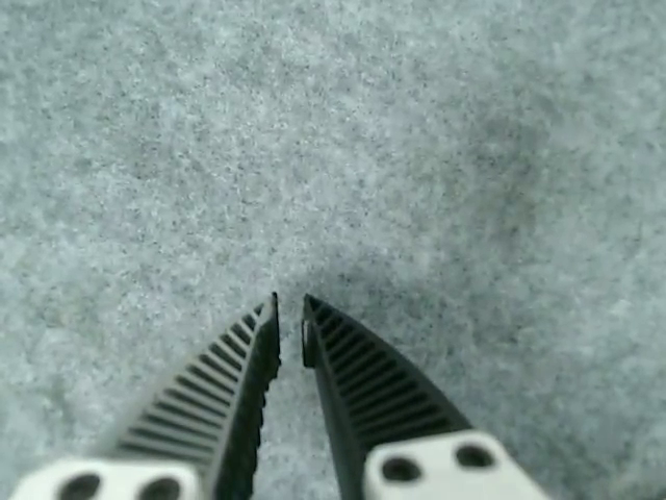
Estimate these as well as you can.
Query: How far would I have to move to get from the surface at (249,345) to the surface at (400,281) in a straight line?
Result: ~56 millimetres
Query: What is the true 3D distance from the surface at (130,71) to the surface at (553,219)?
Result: It's about 140 millimetres.
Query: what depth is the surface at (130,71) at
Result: The surface at (130,71) sits about 146 millimetres away.
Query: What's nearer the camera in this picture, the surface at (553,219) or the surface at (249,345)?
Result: The surface at (249,345), I think.
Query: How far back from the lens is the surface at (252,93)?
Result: It's about 147 millimetres away.
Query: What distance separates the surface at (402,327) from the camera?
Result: The camera is 145 millimetres from the surface at (402,327).
